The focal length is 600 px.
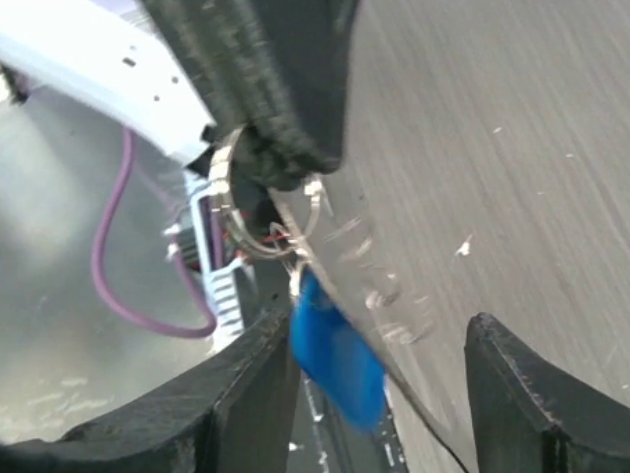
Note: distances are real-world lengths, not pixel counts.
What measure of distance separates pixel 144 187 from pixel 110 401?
209mm

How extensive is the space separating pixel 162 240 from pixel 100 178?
0.110 m

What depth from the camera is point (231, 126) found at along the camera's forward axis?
0.100 m

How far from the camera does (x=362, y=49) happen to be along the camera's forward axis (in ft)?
2.040

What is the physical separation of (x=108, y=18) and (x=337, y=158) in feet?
1.165

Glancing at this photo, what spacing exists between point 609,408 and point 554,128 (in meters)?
0.492

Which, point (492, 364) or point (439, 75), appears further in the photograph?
point (439, 75)

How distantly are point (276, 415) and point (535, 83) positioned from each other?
1.671 feet

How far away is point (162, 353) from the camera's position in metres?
0.536

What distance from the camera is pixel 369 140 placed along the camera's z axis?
572mm

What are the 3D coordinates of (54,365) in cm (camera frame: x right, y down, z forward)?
(-22.9, 11.5, 56.1)

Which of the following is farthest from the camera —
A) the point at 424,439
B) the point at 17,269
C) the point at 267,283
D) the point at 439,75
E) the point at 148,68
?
the point at 17,269

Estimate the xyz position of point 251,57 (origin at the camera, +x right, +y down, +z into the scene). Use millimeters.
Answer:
(-9, -27, 93)

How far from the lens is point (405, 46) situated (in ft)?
1.993

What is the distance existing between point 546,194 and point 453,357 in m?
0.163

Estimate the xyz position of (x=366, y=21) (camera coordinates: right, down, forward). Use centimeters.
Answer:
(5.6, -22.6, 63.6)

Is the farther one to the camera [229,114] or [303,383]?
[303,383]

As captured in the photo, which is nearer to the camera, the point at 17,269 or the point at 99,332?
the point at 99,332

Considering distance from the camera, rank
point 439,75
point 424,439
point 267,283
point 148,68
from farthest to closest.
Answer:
1. point 439,75
2. point 267,283
3. point 424,439
4. point 148,68

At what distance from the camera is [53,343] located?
571mm

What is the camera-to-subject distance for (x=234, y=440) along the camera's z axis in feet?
0.297

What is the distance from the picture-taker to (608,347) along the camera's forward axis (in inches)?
17.07

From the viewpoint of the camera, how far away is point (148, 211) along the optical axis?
1.989ft
